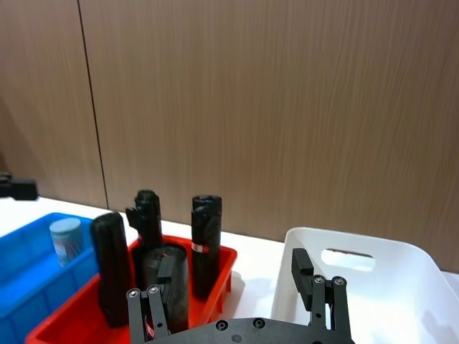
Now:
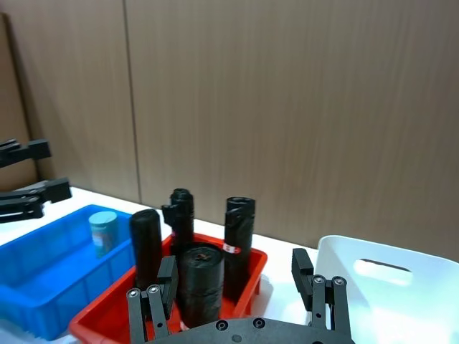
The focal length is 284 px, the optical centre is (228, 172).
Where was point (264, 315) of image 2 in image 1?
[235, 312]
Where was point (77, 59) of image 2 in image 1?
[30, 59]
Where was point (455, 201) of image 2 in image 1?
[410, 188]
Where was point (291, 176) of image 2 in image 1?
[258, 172]
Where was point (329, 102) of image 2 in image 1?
[291, 98]
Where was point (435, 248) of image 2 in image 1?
[395, 233]
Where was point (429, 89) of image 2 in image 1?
[382, 82]
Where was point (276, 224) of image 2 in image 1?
[246, 221]
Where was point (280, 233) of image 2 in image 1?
[250, 230]
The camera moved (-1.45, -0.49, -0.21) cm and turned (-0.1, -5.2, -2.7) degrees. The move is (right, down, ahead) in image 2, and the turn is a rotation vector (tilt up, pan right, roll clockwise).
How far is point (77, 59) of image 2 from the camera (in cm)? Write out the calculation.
Match in image 1: (30, 59)
Lens distortion: small
Corrected for the turn = (30, 59) rotated by (0.1, 5.2, 2.7) degrees = (71, 57)
Parallax in x = 71 - 77 = -6 px, too small to triangulate
Depth by eye ≈ 69.6 cm
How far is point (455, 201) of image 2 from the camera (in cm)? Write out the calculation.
Match in image 1: (410, 188)
Lens distortion: small
Corrected for the turn = (410, 188) rotated by (0.1, 5.2, 2.7) degrees = (448, 198)
Parallax in x = 448 - 455 = -7 px, too small to triangulate
Depth by eye ≈ 47.1 cm
